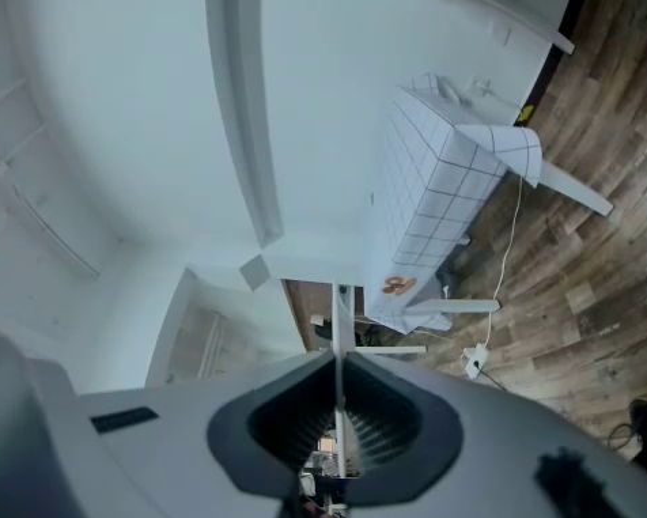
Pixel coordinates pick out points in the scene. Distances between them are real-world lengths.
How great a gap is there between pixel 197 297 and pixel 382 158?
9.257 ft

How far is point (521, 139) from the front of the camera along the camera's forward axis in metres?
0.239

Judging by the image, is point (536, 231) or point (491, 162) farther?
point (536, 231)

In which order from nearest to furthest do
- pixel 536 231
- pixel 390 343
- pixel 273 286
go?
pixel 536 231
pixel 273 286
pixel 390 343

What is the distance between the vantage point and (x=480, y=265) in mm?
1042

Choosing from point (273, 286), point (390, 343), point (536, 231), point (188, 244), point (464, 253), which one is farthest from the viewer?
point (390, 343)

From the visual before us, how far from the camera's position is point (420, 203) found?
15.35 inches

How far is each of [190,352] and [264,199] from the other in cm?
292.8

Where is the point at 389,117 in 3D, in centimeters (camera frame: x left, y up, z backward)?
(-26.6, 59.0, -72.0)

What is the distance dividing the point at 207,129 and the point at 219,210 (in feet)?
1.604

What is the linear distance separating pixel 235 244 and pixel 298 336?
2.636 metres

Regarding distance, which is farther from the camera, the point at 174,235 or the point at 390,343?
the point at 390,343

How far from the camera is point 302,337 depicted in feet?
12.192

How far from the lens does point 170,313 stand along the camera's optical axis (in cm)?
132.3

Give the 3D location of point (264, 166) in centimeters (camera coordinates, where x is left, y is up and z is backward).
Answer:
(31.9, 48.3, -101.6)

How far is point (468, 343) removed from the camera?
108.8 centimetres

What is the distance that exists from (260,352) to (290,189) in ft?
15.384

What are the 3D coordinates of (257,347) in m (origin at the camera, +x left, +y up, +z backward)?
(1.588, -2.108, -4.693)

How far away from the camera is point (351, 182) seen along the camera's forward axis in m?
1.062

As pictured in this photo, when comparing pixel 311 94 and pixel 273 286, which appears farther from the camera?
pixel 273 286

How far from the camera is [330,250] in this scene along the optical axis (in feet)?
4.691

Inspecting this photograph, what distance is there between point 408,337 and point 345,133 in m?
2.089

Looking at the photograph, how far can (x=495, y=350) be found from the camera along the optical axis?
83.8 cm
